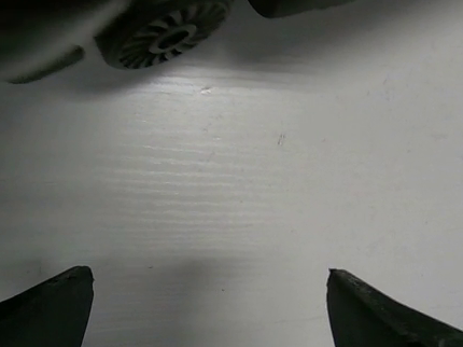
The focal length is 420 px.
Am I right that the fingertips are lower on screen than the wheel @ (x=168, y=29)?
yes
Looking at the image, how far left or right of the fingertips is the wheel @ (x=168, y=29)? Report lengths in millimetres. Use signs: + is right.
-14
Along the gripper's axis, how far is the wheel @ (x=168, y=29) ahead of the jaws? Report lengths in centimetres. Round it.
6
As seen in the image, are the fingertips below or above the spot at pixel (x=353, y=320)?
above
